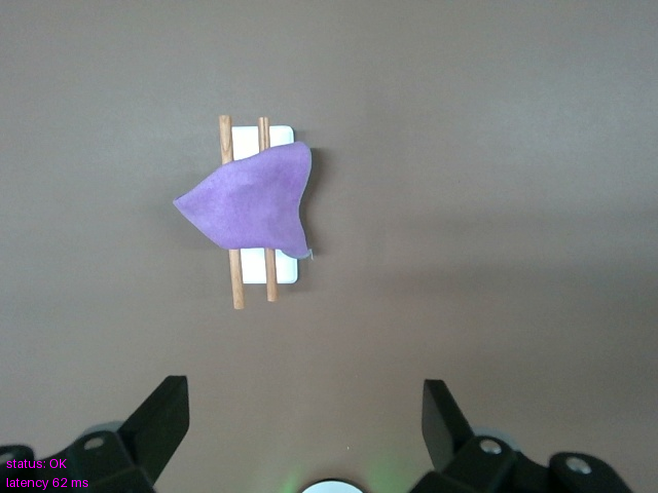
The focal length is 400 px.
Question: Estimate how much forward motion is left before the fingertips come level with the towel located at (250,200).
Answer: Approximately 33.7cm.

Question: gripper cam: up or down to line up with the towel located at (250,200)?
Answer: Up.

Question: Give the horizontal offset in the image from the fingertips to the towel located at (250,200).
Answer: 9.1cm to the left.

